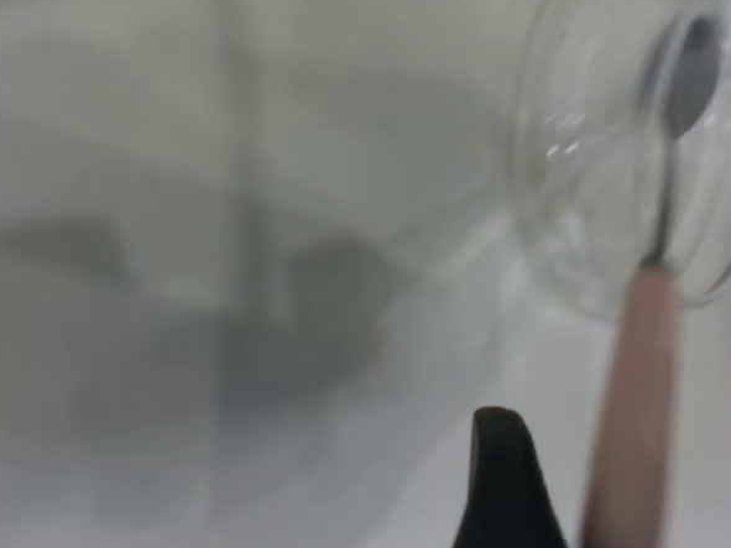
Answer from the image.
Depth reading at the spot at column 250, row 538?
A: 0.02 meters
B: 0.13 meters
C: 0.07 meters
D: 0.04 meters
B
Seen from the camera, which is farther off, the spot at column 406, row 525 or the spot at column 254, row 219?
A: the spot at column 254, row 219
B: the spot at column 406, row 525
B
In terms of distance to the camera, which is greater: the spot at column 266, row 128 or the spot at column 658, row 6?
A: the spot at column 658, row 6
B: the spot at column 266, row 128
A
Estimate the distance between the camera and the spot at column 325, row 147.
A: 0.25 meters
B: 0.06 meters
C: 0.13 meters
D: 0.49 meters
C
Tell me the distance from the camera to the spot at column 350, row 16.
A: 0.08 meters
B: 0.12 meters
B
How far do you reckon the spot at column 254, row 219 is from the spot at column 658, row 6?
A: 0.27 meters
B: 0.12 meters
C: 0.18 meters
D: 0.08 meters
B
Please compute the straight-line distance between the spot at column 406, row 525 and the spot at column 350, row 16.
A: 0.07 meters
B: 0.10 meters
B
